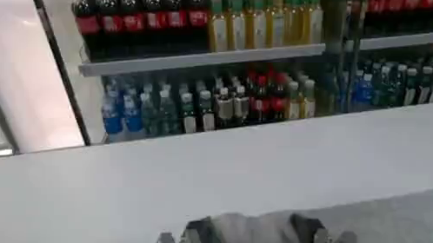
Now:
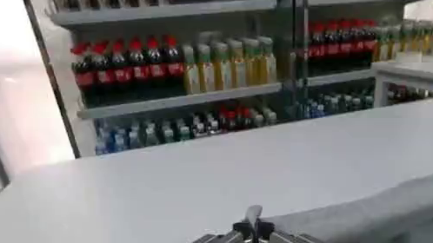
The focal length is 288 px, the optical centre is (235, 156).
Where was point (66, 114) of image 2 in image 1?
[64, 69]
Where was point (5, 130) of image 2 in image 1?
[6, 80]
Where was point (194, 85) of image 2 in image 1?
[220, 40]
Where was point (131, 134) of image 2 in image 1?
[143, 97]
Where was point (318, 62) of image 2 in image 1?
[375, 20]
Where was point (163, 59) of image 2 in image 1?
[183, 4]
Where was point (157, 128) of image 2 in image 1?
[174, 91]
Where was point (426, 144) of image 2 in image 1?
out of view
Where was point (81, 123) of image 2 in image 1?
[84, 79]
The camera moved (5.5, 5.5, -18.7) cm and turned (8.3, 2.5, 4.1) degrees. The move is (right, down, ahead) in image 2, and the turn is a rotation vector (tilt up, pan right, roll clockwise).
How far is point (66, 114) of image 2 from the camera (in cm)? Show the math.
Match in image 1: (64, 69)
Lens distortion: small
With the camera's turn undone = (64, 69) rotated by (-8.3, -2.5, -4.1) degrees = (48, 124)
Parallax in x = 48 − 66 = -18 px
Pixels from centre = 48 − 235 = -187 px
Depth = (focal length × move right − pixels from centre × move ahead) ÷ parallax = (288 × 5.5 − (-187) × (-18.7)) ÷ (-18) = (1584 − 3496.9) ÷ (-18) = -1912.9 ÷ (-18) = 106.3 cm
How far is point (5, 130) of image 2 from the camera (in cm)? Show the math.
Match in image 1: (6, 80)
Lens distortion: small
With the camera's turn undone = (6, 80) rotated by (-8.3, -2.5, -4.1) degrees = (-13, 138)
Parallax in x = -13 − 5 = -18 px
Pixels from centre = -13 − 235 = -248 px
Depth = (focal length × move right − pixels from centre × move ahead) ÷ parallax = (288 × 5.5 − (-248) × (-18.7)) ÷ (-18) = (1584 − 4637.6) ÷ (-18) = -3053.6 ÷ (-18) = 169.6 cm
